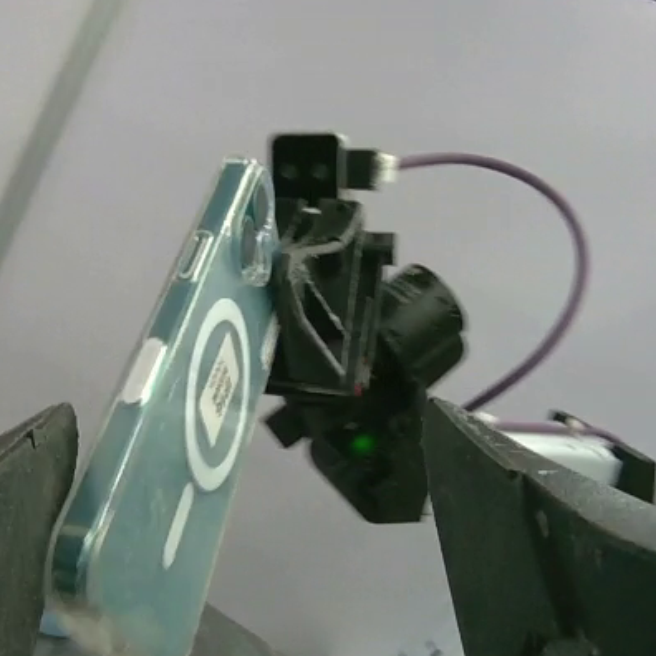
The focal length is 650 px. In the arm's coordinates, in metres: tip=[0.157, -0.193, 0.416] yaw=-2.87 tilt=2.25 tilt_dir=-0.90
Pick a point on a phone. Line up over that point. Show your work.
Phone: at (143, 519)
Spot straight below the gripper: (183, 558)
Gap right in the image ≈ -0.013 m
Gap up in the image ≈ -0.013 m, ignoring height (the point only appears above the landing spot because of the viewpoint)
Image right, in the arm's axes = (cos(yaw), sin(yaw)) = (cos(-2.87), sin(-2.87)) = (-0.963, -0.268)
Image up, in the arm's axes = (-sin(yaw), cos(yaw)) = (0.268, -0.963)
Move = gap right × image right + gap up × image up = -0.013 × (-0.963, -0.268) + (-0.013) × (0.268, -0.963) = (0.009, 0.016) m
Target = tip + move = (0.157, -0.193) + (0.009, 0.016) = (0.166, -0.177) m
Distance to move = √(0.009² + 0.016²) = 0.018 m
Lined up already (within 0.02 m)? 0.018 < 0.02, so yes
